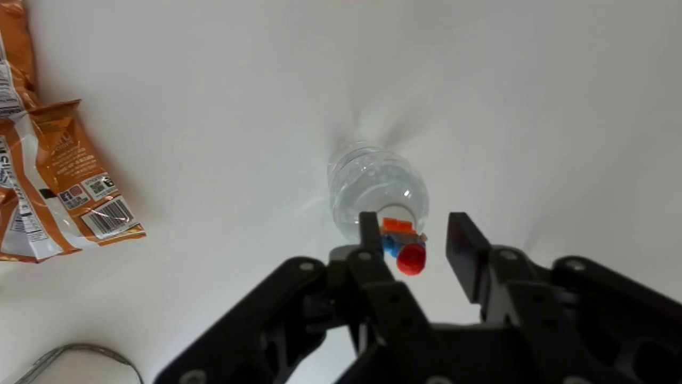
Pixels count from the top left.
[request] What's the camera depth reading for the surface at x=609, y=197? No need to be exact.
[reply] It's roughly 41 cm from the lens.
[request] What is the depth value of the surface at x=502, y=315? No need to be exact.
[reply] It's about 10 cm away.
[request] For this image, determine the depth of the surface at x=371, y=231. No need to be exact.
[reply] 15 cm or so.
[request] For the log: distance between the surface at x=213, y=157 and the surface at x=532, y=23? No need to be exact.
[reply] Estimated: 33 cm.
[request] Quick check: how far is the surface at x=609, y=197 from the surface at x=502, y=315? No need to be exact.
[reply] Close to 39 cm.
[request] Does the surface at x=589, y=366 appear deeper in the image than the surface at x=656, y=103?
[reply] nope
